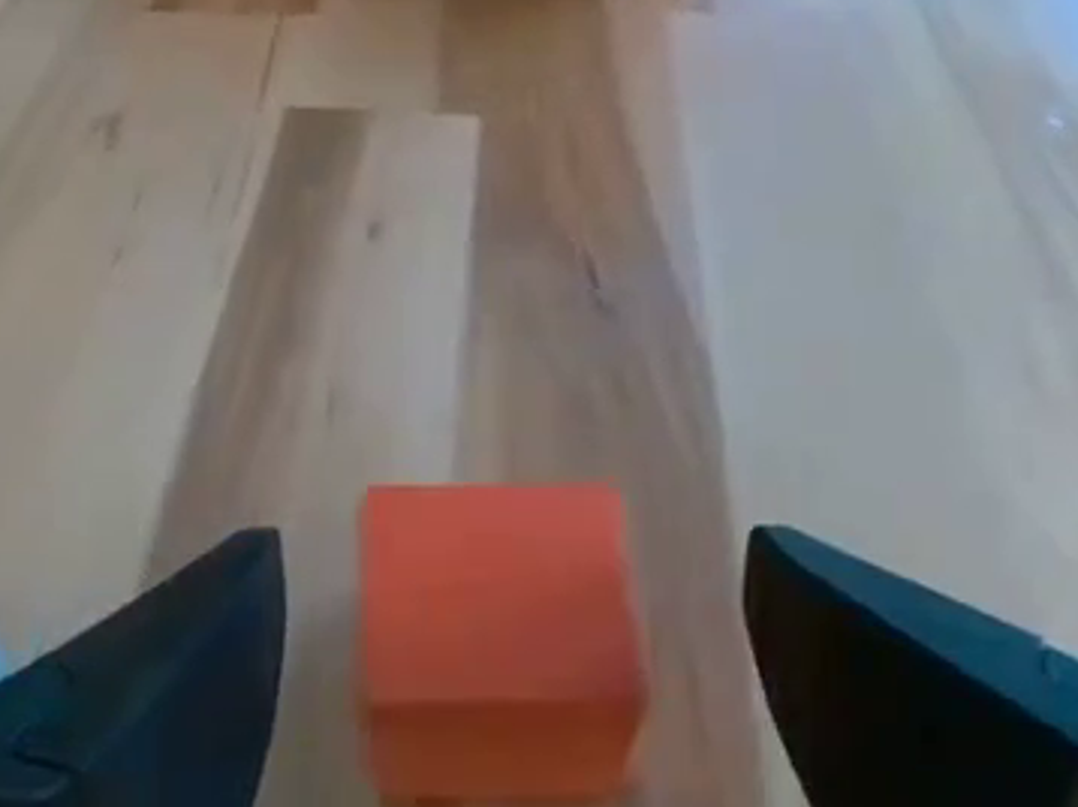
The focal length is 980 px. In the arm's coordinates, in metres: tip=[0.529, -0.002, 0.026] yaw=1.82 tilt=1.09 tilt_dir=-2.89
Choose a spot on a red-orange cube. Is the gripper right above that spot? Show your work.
Red-orange cube: at (495, 630)
Spot straight below the gripper: (528, 575)
Gap right in the image ≈ -0.004 m
Gap up in the image ≈ -0.006 m
Image right, in the arm's axes = (cos(yaw), sin(yaw)) = (cos(1.82), sin(1.82)) = (-0.247, 0.969)
Image up, in the arm's axes = (-sin(yaw), cos(yaw)) = (-0.969, -0.247)
Move = gap right × image right + gap up × image up = -0.004 × (-0.247, 0.969) + (-0.006) × (-0.969, -0.247) = (0.007, -0.002) m
Target = tip + move = (0.529, -0.002) + (0.007, -0.002) = (0.536, -0.004) m
Length of the move = √(0.007² + (-0.002)²) = 0.007 m
Lined up (within 0.02 m)? 0.007 < 0.02, so yes
